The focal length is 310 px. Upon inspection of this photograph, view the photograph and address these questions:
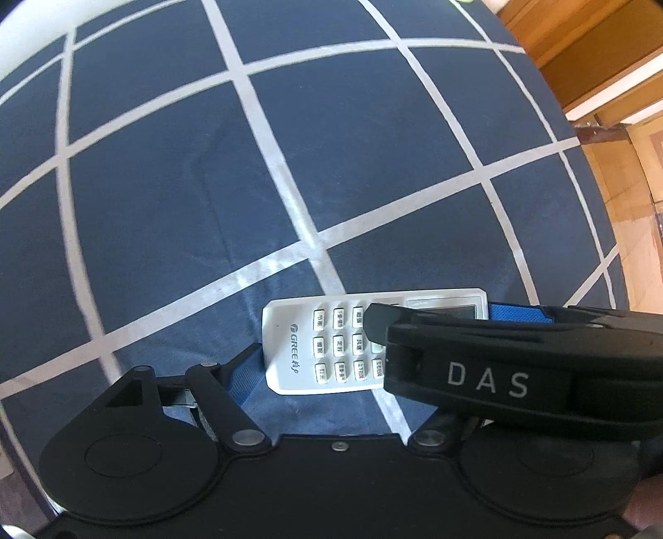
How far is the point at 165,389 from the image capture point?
0.092 metres

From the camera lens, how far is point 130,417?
0.061 m

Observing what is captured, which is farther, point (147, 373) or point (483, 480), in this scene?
point (147, 373)

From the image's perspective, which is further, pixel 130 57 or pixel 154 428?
pixel 130 57

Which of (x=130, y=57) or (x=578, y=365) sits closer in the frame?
(x=578, y=365)

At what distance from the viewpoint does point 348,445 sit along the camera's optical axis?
61 mm

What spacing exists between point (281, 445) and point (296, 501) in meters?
0.018

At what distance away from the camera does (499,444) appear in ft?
0.180

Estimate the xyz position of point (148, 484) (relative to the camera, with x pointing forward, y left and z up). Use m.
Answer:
(0.040, 0.036, -0.039)

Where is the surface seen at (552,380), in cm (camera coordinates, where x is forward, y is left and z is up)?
(5.3, -4.7, -2.2)

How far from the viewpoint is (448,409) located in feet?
0.243

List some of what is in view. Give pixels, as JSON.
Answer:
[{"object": "white rectangular plastic air-conditioner remote", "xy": [327, 348]}, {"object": "wide white grid", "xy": [202, 294]}]

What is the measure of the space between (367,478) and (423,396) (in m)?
0.036

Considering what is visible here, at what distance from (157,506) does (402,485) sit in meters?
0.046

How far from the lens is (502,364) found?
0.209 feet

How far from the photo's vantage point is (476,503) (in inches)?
1.57

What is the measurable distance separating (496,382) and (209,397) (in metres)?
0.079

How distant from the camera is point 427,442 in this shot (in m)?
0.060
